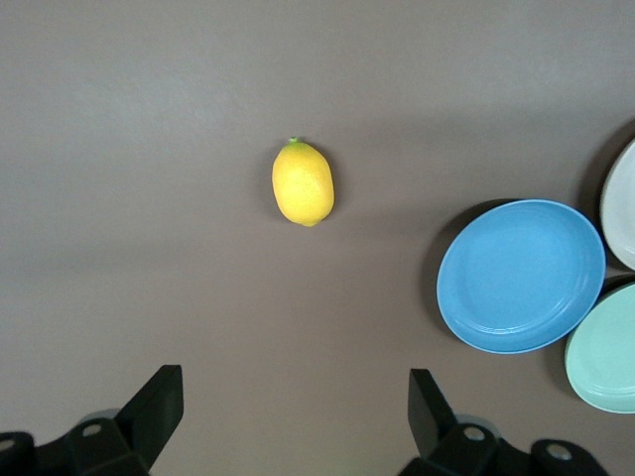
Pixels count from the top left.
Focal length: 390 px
Input: right or left: where does the lemon at x=301, y=176 have to go to get to the blue plate at x=521, y=273?
Output: Right
Input: To get to the blue plate at x=521, y=273, does the lemon at x=301, y=176 need to travel up or down in the frame?
Output: Down
